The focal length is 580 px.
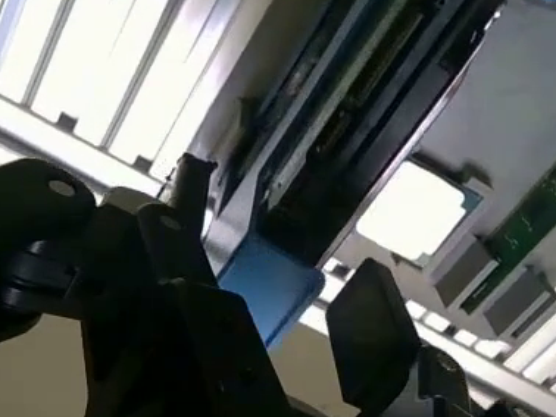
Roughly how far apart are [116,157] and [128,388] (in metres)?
0.215

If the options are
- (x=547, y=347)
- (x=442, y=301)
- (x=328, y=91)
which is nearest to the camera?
(x=328, y=91)

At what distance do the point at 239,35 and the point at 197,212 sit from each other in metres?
0.163

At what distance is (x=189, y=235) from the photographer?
109mm

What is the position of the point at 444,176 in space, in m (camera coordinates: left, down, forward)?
(-0.078, -0.014, 0.276)

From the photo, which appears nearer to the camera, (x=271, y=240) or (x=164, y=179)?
(x=271, y=240)

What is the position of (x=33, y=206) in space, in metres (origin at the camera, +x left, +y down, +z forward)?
(0.039, 0.000, 0.091)

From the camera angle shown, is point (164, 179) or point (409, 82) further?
point (164, 179)

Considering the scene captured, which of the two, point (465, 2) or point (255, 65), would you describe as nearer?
point (465, 2)

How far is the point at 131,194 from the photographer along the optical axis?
0.389 feet

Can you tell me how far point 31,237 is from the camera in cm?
8.8

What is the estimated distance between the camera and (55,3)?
0.256m

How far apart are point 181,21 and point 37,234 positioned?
0.192 m

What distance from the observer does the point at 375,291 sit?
0.135 metres

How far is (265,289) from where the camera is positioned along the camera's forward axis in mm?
132

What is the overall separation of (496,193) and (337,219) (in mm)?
186

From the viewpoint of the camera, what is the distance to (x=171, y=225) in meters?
0.109

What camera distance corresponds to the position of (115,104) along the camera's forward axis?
0.275 meters

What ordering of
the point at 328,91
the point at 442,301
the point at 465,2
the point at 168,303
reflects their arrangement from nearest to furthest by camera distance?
the point at 168,303 → the point at 465,2 → the point at 328,91 → the point at 442,301

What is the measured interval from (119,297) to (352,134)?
5.9cm

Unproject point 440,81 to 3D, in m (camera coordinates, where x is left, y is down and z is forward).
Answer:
(-0.032, -0.025, 0.119)

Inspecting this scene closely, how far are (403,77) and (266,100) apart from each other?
14.6cm

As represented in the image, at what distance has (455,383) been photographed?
10.9 cm
